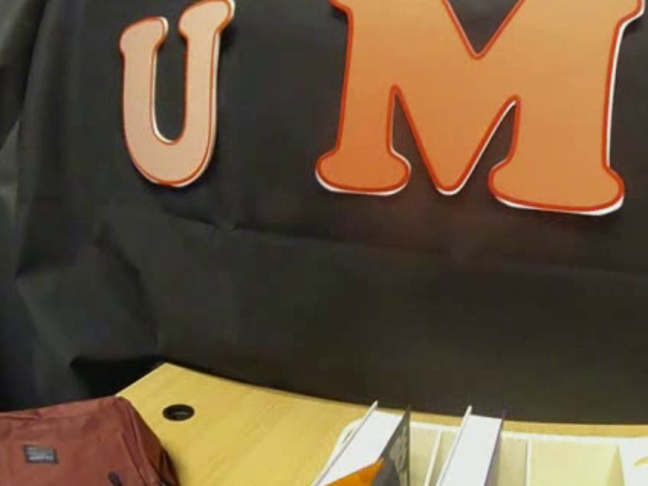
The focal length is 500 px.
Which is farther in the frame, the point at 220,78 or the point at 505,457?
the point at 220,78

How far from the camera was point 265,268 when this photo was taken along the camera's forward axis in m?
0.690

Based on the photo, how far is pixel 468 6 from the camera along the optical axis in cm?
45.8

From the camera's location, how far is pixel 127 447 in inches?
19.04

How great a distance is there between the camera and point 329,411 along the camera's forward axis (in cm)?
73.4

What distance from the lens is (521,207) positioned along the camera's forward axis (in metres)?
0.496

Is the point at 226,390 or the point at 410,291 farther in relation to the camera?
the point at 226,390

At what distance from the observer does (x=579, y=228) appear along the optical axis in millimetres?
476

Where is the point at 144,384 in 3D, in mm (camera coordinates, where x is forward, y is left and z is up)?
(811, 342, -271)

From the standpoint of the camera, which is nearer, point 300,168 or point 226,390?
point 300,168

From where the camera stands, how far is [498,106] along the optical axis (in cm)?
47.0

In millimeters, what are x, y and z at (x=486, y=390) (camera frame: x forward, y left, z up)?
(638, -219, -239)

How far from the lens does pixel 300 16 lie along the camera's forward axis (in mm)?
558

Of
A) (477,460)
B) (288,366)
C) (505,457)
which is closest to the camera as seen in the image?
(477,460)

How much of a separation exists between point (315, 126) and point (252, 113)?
0.096 metres

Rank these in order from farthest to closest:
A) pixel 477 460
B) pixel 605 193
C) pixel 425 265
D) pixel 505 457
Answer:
pixel 425 265, pixel 605 193, pixel 505 457, pixel 477 460

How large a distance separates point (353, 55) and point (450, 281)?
0.327 meters

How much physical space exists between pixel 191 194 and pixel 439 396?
491mm

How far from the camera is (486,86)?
1.543 ft

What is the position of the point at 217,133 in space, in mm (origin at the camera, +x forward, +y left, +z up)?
(652, 154, 164)

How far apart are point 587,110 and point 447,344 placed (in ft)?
1.251

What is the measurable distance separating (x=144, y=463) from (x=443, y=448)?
1.071ft

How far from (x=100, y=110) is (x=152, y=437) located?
58.4 centimetres
